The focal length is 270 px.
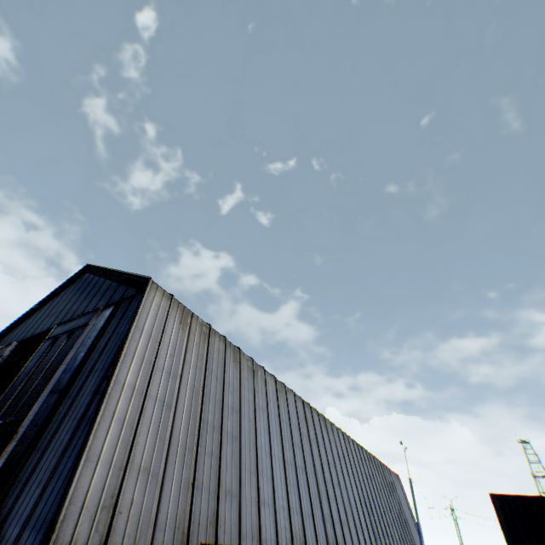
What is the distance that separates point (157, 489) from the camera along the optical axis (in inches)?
343

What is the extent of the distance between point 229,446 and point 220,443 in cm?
69

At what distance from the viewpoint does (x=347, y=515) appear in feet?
63.8

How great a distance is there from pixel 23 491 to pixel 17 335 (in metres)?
17.2

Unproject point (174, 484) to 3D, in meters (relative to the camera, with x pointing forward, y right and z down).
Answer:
(9.30, -3.33, 7.22)

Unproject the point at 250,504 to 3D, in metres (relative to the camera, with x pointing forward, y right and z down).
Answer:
(11.92, -0.95, 10.15)

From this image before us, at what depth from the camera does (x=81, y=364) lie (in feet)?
37.3

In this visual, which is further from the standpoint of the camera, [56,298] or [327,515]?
[56,298]

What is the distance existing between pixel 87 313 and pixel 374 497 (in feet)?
99.8

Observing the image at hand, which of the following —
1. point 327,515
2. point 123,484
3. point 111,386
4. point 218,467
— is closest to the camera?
point 123,484

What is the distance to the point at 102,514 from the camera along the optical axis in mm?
7156

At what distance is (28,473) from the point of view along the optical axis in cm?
874

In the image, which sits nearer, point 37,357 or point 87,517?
point 87,517

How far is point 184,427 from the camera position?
1071 centimetres

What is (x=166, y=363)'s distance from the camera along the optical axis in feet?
37.5

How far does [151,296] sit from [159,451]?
20.2 ft

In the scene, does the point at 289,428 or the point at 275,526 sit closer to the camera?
the point at 275,526

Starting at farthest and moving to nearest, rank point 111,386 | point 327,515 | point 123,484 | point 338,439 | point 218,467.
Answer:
1. point 338,439
2. point 327,515
3. point 218,467
4. point 111,386
5. point 123,484

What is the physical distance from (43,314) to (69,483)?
17941 millimetres

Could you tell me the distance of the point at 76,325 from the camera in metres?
14.7

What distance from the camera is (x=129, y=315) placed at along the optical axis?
40.6 ft

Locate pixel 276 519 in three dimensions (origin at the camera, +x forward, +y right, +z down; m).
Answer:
(12.80, 0.18, 11.62)

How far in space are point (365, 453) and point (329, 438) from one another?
11550mm
